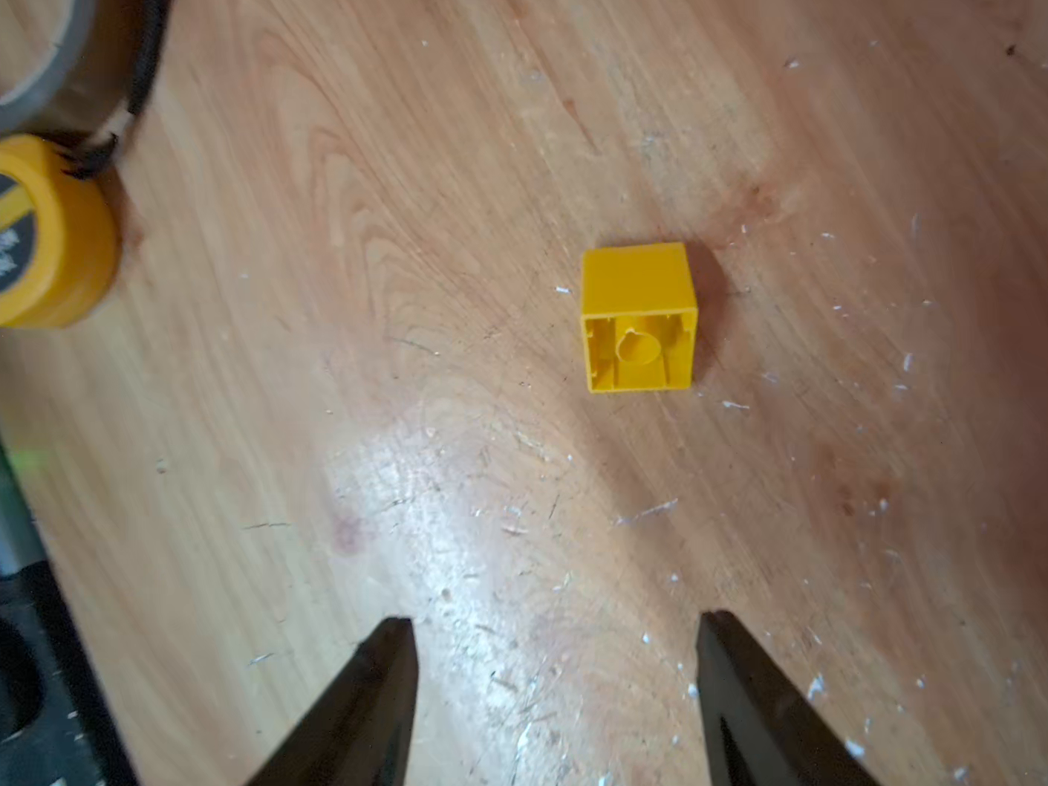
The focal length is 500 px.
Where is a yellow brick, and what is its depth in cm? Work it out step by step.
Position in the image: (636, 316)
Endpoints: (581, 321), (698, 315)
Span in pixels = √((698 − 581)² + (321 − 315)²) = 117 px
Actual span ≈ 3.2 cm
Depth = focal length × actual span ÷ span in pixels = 500 × 3.2 ÷ 117 = 13.7 cm
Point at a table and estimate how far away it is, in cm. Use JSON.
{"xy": [939, 463], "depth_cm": 15.4}
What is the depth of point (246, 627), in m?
0.187
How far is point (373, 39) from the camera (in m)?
0.182
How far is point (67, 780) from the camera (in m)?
0.199
